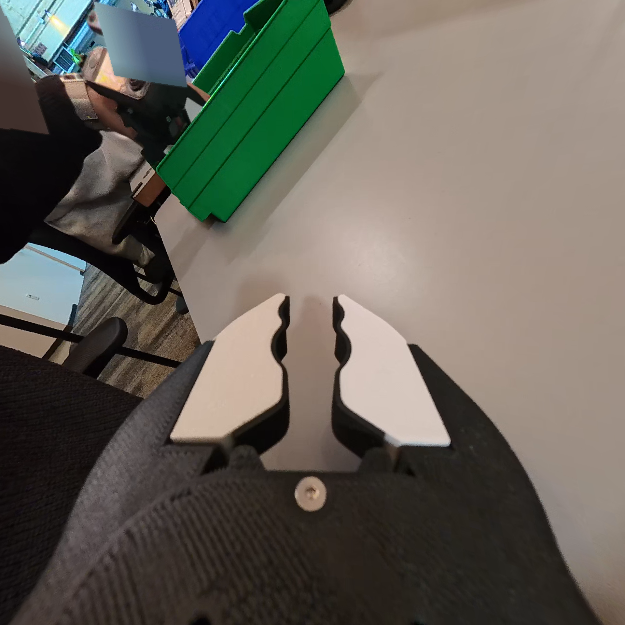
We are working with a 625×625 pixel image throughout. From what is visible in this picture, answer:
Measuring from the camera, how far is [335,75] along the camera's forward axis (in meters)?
0.352

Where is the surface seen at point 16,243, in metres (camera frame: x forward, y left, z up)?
(0.370, 0.417, 0.097)

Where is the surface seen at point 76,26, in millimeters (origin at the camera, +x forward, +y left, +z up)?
(4138, 3727, 4508)

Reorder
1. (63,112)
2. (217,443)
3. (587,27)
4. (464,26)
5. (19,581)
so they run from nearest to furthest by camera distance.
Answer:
(217,443) → (19,581) → (587,27) → (464,26) → (63,112)

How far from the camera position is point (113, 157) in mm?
735

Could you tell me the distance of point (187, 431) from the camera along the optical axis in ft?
0.214

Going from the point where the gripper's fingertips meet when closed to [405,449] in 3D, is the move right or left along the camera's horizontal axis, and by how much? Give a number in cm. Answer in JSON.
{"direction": "right", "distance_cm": 2.3}

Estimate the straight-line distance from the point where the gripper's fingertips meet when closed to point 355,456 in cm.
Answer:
9.3

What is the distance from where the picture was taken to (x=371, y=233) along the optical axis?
215 mm

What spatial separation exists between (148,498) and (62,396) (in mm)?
264

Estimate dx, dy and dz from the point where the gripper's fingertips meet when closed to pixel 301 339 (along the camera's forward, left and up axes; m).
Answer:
(0.064, 0.008, -0.028)

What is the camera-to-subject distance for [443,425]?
0.222ft

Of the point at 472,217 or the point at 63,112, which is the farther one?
the point at 63,112

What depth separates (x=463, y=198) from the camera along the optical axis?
0.180 m

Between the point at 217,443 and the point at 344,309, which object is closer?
the point at 217,443

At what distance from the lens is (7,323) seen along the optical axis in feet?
2.271

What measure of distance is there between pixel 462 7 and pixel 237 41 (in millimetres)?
342

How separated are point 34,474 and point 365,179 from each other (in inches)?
13.92

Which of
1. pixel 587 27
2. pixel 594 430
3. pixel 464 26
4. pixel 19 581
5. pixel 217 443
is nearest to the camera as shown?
pixel 217 443

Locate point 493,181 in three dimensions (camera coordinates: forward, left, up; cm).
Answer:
(17.3, -11.9, 8.7)

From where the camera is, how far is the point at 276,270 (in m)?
0.266

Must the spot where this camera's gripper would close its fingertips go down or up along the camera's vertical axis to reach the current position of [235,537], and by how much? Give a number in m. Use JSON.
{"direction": "down", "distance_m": 0.045}

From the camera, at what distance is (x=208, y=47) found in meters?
0.579

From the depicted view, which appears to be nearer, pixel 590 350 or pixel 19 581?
pixel 590 350

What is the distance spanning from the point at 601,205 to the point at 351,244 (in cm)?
14.5

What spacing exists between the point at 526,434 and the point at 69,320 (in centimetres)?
458.8

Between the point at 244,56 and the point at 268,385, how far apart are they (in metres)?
0.366
